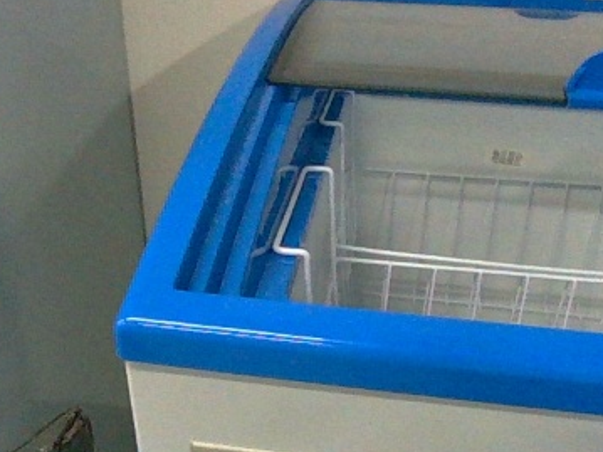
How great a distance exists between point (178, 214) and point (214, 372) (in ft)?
0.29

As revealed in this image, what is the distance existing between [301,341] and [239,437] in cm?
6.6

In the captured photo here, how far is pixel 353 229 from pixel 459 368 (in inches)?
22.20

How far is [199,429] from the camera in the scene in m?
0.30

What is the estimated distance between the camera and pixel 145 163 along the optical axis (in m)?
0.93

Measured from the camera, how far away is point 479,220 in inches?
32.58

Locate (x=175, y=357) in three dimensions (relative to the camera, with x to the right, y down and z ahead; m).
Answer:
(-0.054, 0.056, 0.282)

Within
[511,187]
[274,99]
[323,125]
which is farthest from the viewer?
[511,187]

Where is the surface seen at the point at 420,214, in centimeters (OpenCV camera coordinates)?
(14.7, -1.3, 83.4)

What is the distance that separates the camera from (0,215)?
0.59 meters

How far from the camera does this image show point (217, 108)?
428 millimetres

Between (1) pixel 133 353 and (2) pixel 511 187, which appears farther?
(2) pixel 511 187

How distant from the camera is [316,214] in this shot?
0.49m

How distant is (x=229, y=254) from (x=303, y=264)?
0.07 m

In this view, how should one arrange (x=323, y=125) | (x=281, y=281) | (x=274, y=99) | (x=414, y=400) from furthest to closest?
(x=323, y=125)
(x=274, y=99)
(x=281, y=281)
(x=414, y=400)

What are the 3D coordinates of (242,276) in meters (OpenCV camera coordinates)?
(-0.030, 0.026, 0.339)

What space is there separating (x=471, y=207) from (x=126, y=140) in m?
0.45

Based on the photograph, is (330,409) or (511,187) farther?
(511,187)

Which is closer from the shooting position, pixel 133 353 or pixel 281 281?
pixel 133 353

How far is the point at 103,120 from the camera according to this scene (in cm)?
80.7

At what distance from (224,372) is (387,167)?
56.2 cm

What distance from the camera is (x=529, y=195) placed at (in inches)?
31.70

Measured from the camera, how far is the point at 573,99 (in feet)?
1.48
